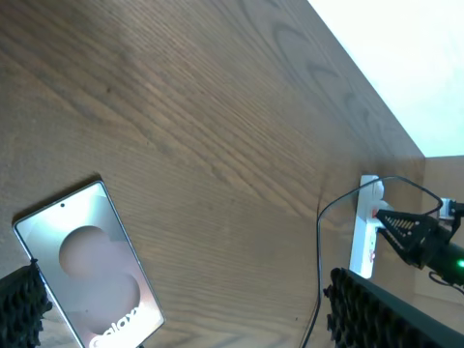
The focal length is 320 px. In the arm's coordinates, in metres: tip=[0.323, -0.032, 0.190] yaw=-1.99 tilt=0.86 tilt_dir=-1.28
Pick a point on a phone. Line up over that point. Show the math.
Phone: pixel (72, 235)
Spot straight below the gripper: (26, 227)
Error right in the image ≈ 0.035 m
Error up in the image ≈ -0.009 m
Image right, in the arm's axes = (cos(yaw), sin(yaw)) = (cos(-1.99), sin(-1.99)) = (-0.407, -0.913)
Image up, in the arm's axes = (-sin(yaw), cos(yaw)) = (0.913, -0.407)
Move = error right × image right + error up × image up = 0.035 × (-0.407, -0.913) + (-0.009) × (0.913, -0.407) = (-0.022, -0.028) m
Target = tip + move = (0.323, -0.032) + (-0.022, -0.028) = (0.301, -0.060) m
Length of the move = √((-0.022)² + (-0.028)²) = 0.036 m
Lined up before moving (within 0.02 m)? 0.036 ≥ 0.02, so no
